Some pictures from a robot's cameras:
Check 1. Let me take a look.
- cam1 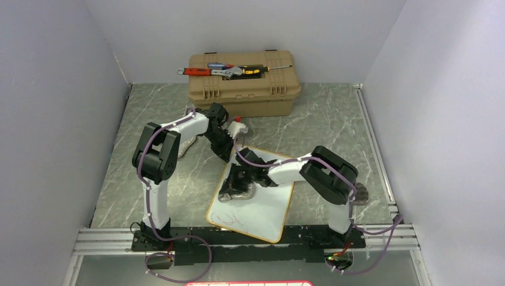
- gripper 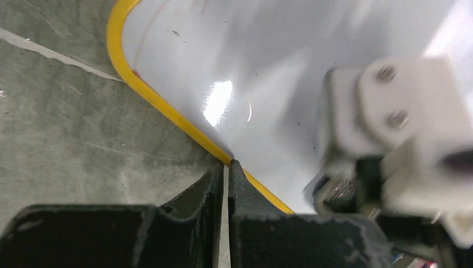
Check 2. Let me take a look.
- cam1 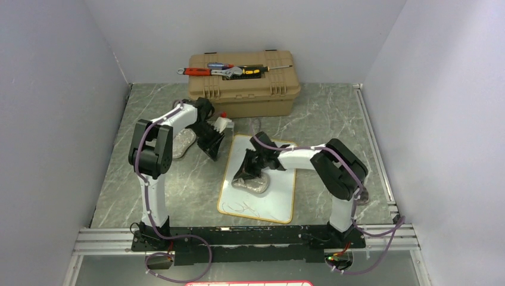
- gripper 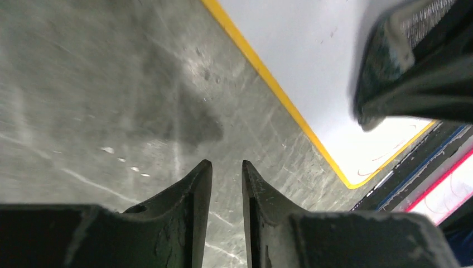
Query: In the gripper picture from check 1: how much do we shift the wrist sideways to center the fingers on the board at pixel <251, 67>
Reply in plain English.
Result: Measured sideways from the fingers, the position of the board at pixel <251, 67> is 1.4 centimeters right.
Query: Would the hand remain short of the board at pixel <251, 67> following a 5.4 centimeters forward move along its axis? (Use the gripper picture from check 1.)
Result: No.
